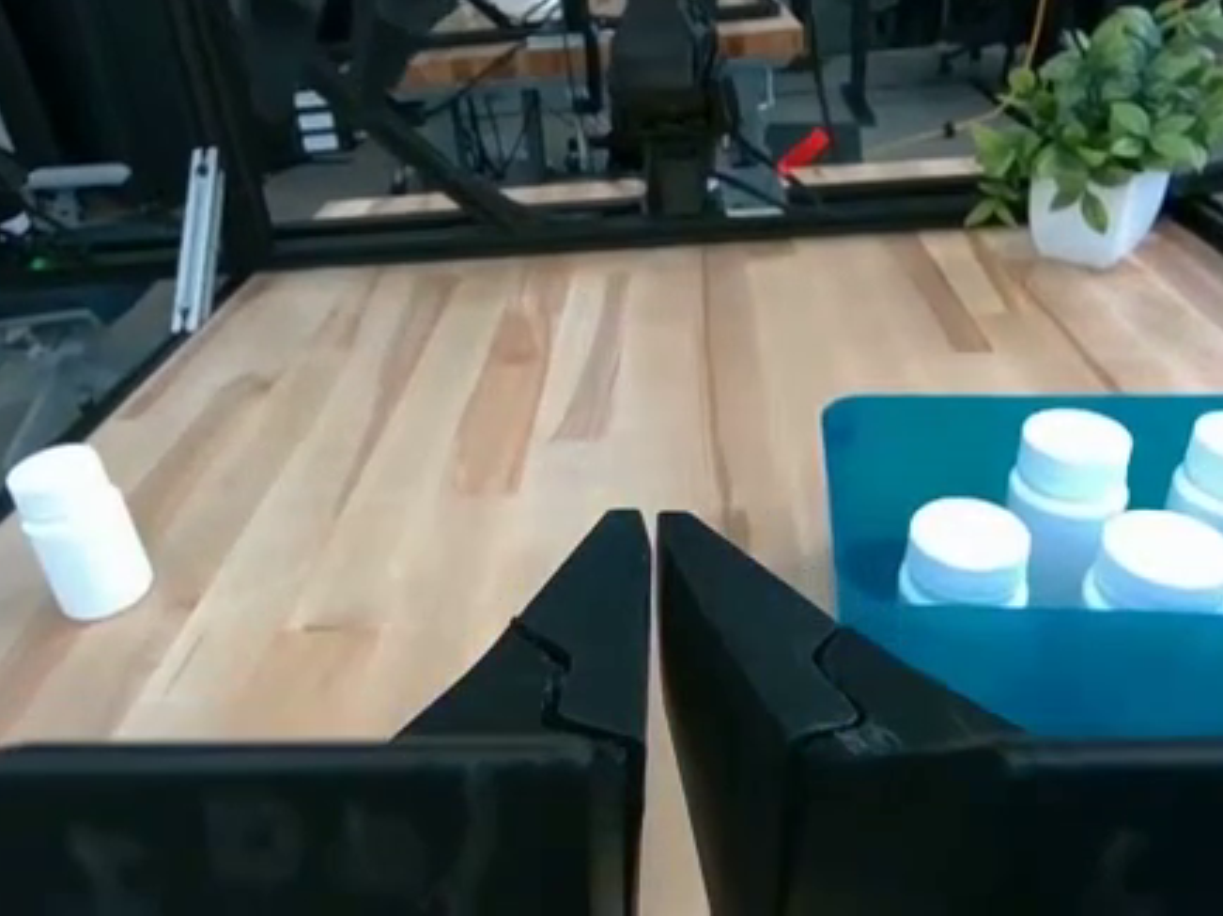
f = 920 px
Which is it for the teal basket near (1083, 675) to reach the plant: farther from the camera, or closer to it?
farther
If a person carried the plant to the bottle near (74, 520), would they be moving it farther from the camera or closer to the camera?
closer
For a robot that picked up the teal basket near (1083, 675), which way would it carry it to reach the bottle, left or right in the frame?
left
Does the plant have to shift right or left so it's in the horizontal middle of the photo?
left
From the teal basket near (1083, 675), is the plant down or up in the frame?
up
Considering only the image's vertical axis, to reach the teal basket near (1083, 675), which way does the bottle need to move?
down
